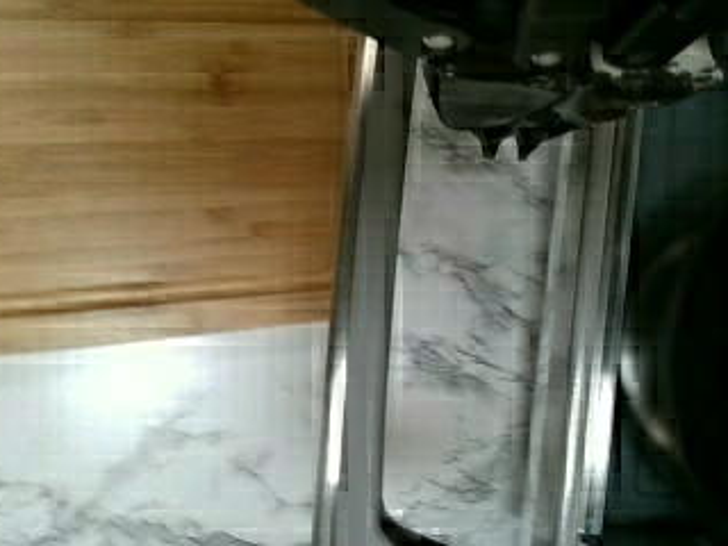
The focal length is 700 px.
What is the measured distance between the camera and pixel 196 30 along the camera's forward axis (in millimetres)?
302

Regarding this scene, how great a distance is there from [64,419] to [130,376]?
31 mm

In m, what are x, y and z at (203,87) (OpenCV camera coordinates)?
(-0.068, -0.079, 0.302)

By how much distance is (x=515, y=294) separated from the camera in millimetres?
351

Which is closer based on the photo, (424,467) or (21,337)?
(21,337)

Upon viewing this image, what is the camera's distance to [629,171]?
319 millimetres

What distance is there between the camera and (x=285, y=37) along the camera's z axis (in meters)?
0.310

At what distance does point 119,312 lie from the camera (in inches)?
11.49

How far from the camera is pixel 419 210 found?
13.52 inches

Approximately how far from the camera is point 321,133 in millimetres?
313

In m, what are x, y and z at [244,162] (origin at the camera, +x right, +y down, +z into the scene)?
(-0.052, -0.048, 0.305)

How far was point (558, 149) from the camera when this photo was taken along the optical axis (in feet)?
1.162

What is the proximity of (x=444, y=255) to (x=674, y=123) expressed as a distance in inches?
4.93

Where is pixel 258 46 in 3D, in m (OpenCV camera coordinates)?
(-0.046, -0.099, 0.308)

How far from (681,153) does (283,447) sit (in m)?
0.232

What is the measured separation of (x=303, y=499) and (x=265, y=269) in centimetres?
10.9

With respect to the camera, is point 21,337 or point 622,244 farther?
point 622,244

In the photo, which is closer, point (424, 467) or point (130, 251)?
point (130, 251)

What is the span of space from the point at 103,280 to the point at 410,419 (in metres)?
0.154

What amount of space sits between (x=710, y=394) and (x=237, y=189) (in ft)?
0.678

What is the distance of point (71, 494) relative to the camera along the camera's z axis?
0.998 feet
